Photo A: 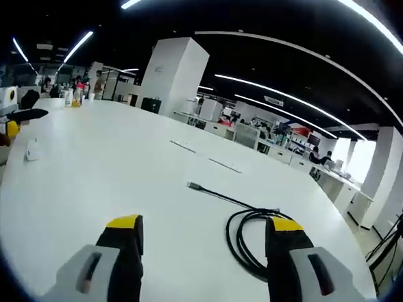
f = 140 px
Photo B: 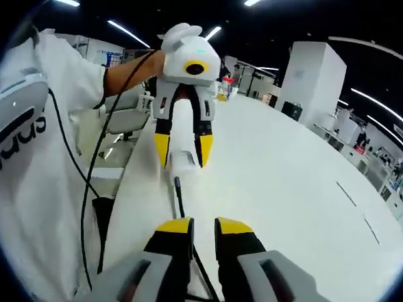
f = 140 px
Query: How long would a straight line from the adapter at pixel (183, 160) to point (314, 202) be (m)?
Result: Around 0.28 m.
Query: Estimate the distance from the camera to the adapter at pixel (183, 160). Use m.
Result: Around 0.20 m.
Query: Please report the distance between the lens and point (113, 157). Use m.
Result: Around 1.26 m.
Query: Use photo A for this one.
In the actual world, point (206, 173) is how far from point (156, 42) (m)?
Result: Around 4.37 m.
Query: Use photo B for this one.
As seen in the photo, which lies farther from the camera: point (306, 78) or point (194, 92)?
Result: Point (306, 78).
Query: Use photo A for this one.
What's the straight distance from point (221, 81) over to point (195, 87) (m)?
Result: Around 1.94 m.
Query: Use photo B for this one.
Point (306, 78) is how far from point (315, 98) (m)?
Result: Around 0.49 m.
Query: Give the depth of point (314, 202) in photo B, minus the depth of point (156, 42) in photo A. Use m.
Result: -2.89 m.
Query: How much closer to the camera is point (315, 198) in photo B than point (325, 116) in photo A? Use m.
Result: 3.65 m.
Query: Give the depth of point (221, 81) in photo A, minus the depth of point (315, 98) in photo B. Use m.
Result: 2.92 m.
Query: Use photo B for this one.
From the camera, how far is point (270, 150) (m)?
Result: Around 0.40 m.
